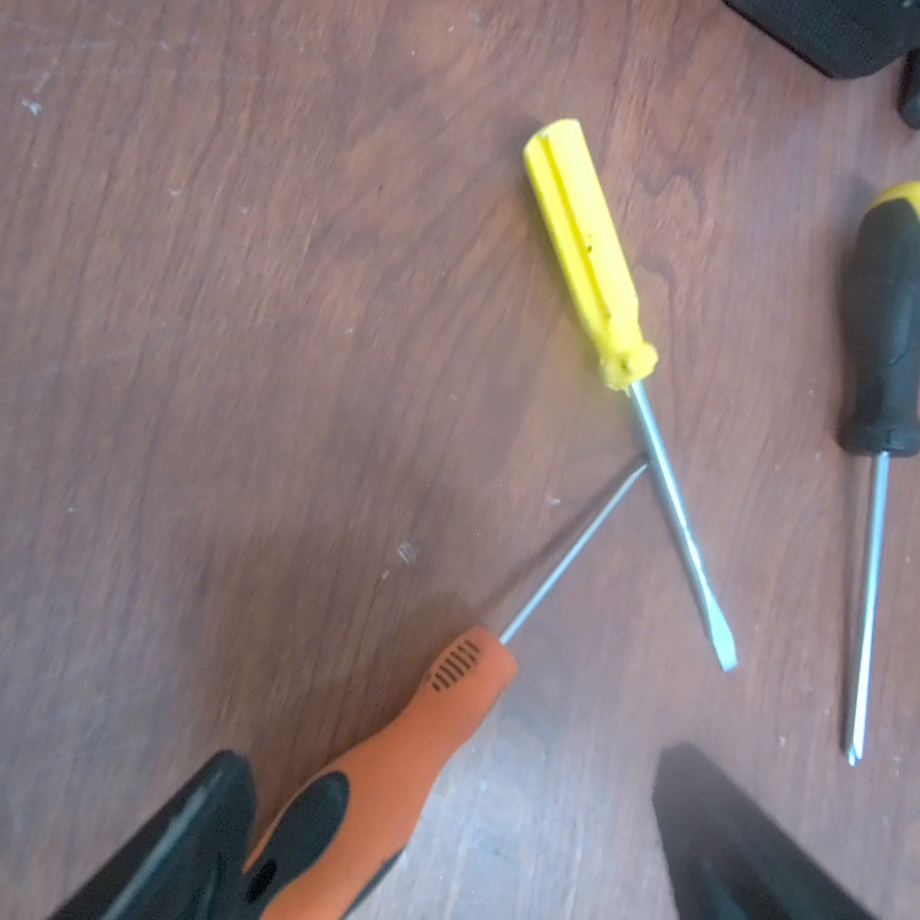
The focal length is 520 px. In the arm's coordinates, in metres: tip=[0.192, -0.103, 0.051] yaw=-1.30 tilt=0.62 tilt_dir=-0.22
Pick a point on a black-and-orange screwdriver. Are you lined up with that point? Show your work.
Black-and-orange screwdriver: pixel (410, 731)
Where the gripper would land if lowered vertically: (418, 698)
Gap right in the image ≈ -0.002 m
Gap up in the image ≈ -0.007 m
Image right, in the arm's axes = (cos(yaw), sin(yaw)) = (cos(-1.30), sin(-1.30)) = (0.267, -0.964)
Image up, in the arm's axes = (-sin(yaw), cos(yaw)) = (0.964, 0.267)
Move = gap right × image right + gap up × image up = -0.002 × (0.267, -0.964) + (-0.007) × (0.964, 0.267) = (-0.007, 0.000) m
Target = tip + move = (0.192, -0.103) + (-0.007, 0.000) = (0.185, -0.103) m
Length of the move = √((-0.007)² + 0.000²) = 0.007 m
Lined up (within 0.02 m)? 0.007 < 0.02, so yes
